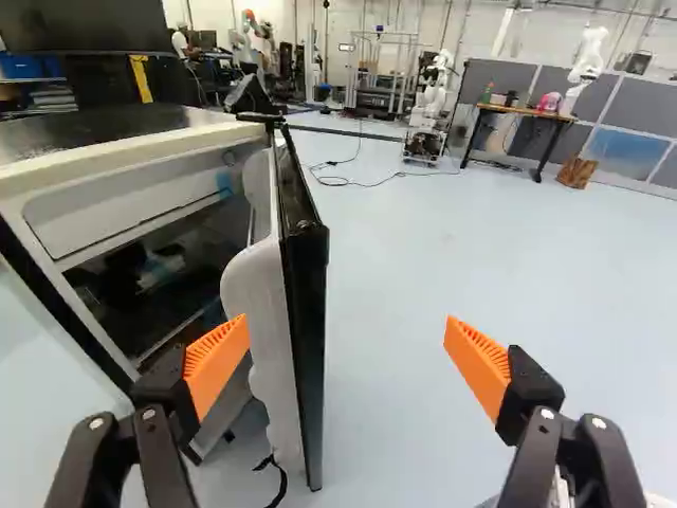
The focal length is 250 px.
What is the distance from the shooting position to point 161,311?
649 millimetres

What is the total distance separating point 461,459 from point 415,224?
4.933 feet

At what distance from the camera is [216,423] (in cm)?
63.8

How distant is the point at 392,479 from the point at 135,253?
3.112 ft

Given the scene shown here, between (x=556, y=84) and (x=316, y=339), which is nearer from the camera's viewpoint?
(x=316, y=339)

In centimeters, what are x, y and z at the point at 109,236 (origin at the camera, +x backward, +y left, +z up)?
(-41.0, 39.7, 4.8)

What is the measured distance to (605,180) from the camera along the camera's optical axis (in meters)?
3.174

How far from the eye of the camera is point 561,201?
8.669 feet

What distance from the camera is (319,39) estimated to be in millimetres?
7568

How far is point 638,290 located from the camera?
4.980 ft

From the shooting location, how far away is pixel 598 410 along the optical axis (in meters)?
0.910

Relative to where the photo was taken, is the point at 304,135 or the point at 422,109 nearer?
the point at 422,109

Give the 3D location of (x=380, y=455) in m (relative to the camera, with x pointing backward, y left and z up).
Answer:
(-0.744, -0.091, -0.564)

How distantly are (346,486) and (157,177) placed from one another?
0.861 meters

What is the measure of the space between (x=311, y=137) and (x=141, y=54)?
226.9 cm

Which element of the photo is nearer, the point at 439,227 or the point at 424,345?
the point at 424,345

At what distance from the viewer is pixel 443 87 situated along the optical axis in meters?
2.688

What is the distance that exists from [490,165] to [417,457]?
12.615ft

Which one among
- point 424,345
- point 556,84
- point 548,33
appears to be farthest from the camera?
point 548,33

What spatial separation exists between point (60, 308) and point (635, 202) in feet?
14.900

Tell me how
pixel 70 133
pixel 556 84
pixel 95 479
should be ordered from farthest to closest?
pixel 556 84, pixel 70 133, pixel 95 479

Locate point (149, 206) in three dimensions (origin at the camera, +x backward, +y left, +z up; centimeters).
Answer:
(-44.6, 35.7, 10.5)

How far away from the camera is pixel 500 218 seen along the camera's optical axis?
216.9 centimetres
